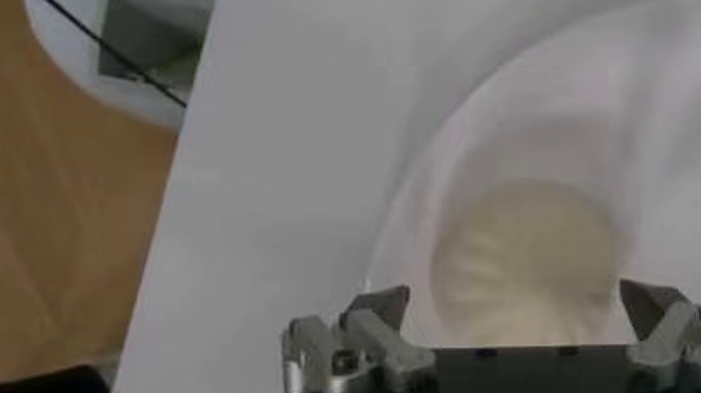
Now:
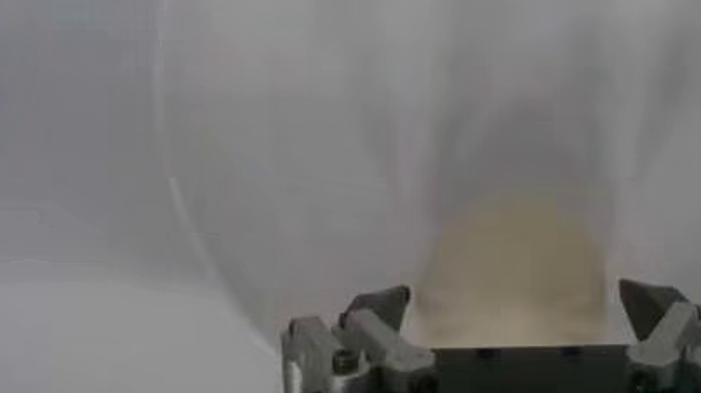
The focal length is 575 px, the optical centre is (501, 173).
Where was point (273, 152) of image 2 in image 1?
hidden
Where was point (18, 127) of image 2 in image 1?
[229, 303]
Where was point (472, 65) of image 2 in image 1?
hidden
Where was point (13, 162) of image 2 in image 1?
[219, 334]
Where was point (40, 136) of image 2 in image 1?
[246, 314]
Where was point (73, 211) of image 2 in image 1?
[260, 389]
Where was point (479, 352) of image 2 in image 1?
on the gripper
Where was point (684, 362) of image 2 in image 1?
on the gripper
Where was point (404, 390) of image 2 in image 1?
on the gripper
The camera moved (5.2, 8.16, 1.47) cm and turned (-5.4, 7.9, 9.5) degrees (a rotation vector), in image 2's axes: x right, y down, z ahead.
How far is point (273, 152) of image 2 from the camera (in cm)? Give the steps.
In image 1: hidden, so can't triangulate
Depth by eye: about 24.6 cm
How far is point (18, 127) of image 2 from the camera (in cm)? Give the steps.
In image 1: (229, 303)
Lens distortion: too large to triangulate
Depth by eye: about 24.7 cm
